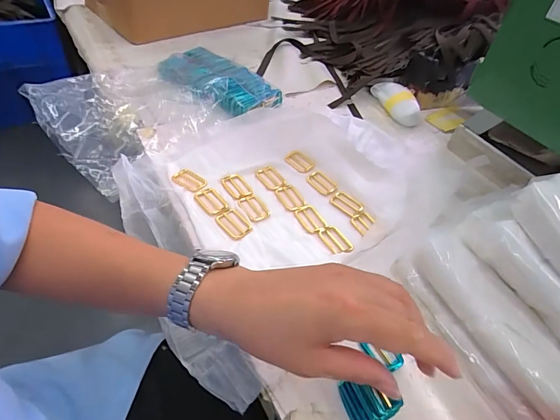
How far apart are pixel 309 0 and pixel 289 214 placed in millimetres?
806

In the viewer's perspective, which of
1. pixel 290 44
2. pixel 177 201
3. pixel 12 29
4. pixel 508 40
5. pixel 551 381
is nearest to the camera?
pixel 551 381

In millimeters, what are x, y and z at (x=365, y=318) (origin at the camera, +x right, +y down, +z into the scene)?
(56, 71, 242)

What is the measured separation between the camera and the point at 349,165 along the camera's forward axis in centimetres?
54.2

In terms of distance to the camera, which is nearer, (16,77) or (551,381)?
(551,381)

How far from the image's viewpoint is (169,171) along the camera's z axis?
520 mm

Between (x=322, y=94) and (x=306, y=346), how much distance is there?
1.916 ft

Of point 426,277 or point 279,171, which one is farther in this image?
point 279,171

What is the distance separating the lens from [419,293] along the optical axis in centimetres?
41.5

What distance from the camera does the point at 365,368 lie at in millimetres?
264

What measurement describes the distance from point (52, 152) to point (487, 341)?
74.00 inches

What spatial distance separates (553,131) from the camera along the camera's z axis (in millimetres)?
430

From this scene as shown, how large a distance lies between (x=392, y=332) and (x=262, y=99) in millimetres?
506

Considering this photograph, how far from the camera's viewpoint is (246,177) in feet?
1.764

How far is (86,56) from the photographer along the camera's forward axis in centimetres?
76.1

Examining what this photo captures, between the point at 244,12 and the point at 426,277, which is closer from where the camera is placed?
the point at 426,277

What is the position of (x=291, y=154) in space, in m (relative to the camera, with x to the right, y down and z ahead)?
(0.018, -0.087, 0.579)

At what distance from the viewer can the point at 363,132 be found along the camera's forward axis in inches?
22.84

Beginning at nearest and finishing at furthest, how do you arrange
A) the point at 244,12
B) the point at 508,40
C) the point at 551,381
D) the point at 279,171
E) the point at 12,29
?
the point at 551,381 < the point at 508,40 < the point at 279,171 < the point at 244,12 < the point at 12,29

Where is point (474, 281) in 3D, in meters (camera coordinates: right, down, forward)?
(0.199, 0.073, 0.379)

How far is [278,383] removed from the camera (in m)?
0.348

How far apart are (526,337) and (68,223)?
0.434 metres

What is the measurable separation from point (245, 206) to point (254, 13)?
66.6 centimetres
